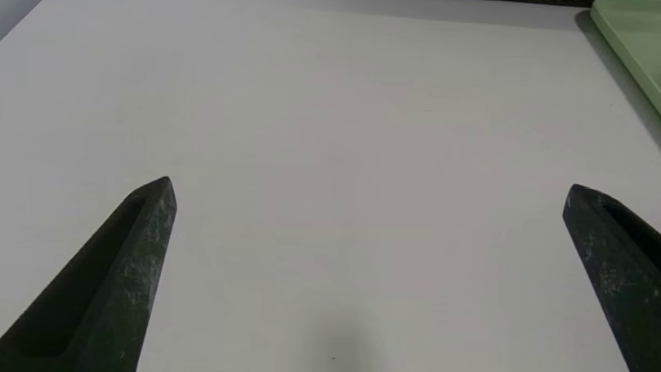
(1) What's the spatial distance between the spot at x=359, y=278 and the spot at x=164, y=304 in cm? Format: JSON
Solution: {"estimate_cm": 8.0}
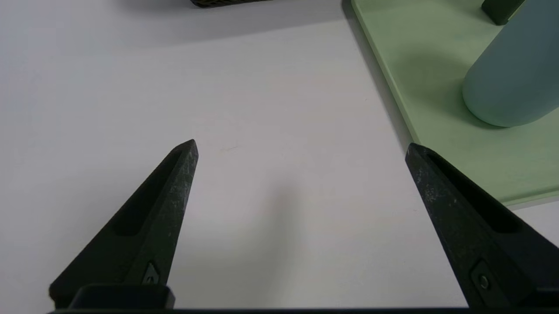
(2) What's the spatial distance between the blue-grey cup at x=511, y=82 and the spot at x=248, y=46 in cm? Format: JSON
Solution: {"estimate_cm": 22.4}
